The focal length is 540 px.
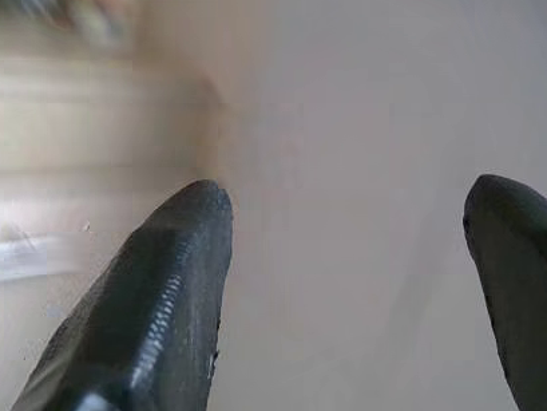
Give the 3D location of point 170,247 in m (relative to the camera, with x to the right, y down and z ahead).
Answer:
(-0.013, 0.005, 0.071)

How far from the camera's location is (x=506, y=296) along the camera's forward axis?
8.3 centimetres

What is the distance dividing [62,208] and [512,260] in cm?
35.6

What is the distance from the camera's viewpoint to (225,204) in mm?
96

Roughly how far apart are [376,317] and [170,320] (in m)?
0.359

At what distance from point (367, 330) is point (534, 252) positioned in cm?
35.4

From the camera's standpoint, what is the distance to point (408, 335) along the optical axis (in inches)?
14.81

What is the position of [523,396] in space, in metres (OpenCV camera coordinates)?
(0.035, 0.027, 0.078)

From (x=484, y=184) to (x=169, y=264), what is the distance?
0.060m

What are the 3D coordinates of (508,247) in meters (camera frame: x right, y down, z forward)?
(0.036, 0.006, 0.081)

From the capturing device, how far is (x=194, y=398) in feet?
0.236

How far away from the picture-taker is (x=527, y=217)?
77 mm

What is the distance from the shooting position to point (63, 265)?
0.409 metres

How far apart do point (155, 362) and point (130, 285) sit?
1.0 centimetres

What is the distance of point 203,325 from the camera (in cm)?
7.6

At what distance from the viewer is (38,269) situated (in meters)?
0.400

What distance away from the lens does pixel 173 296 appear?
0.064 metres
